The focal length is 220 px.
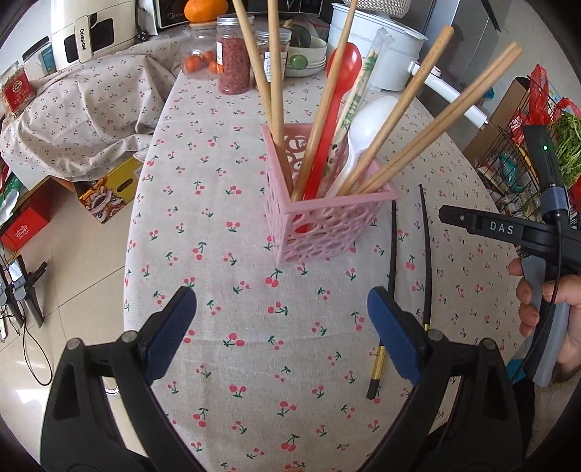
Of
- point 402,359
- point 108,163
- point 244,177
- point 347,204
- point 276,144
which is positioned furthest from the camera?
point 108,163

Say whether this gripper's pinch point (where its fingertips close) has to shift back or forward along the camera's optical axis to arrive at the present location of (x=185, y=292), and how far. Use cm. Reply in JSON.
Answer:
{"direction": "back", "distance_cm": 3.4}

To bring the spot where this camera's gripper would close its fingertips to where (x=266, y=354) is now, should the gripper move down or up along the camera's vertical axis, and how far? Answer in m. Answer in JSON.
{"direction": "down", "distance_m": 0.069}

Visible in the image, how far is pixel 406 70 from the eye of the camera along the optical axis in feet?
1.126

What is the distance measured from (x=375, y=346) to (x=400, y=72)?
0.519 meters

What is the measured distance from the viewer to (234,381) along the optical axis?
148mm

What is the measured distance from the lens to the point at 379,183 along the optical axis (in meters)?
0.132

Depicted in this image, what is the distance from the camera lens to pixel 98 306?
41.7 centimetres

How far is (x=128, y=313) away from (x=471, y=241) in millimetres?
432

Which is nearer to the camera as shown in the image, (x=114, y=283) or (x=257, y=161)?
(x=257, y=161)

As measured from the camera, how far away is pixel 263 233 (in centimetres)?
21.7

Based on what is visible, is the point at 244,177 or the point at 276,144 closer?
the point at 276,144

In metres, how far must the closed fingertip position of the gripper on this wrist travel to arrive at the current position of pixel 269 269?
0.070

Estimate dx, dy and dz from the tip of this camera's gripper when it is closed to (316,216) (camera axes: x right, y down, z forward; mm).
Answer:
(22, -42, 5)

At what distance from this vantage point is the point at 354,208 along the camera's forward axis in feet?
0.439

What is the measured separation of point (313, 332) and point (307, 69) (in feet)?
1.442

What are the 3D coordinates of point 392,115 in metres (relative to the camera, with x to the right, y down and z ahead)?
(0.071, -0.072, 0.116)

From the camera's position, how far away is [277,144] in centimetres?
14.1

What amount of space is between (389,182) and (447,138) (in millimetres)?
418

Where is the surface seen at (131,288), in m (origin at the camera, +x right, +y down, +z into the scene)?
(-0.143, 0.058, 0.174)

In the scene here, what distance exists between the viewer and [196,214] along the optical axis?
22.0 cm

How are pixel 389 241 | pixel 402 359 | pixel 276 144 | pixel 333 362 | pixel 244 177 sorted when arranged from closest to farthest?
pixel 402 359 < pixel 276 144 < pixel 333 362 < pixel 389 241 < pixel 244 177

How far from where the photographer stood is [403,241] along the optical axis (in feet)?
0.746

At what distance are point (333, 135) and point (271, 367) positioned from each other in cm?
18.9

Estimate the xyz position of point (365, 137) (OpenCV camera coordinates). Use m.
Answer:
(0.059, -0.063, 0.139)

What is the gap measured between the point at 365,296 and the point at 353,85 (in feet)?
0.602
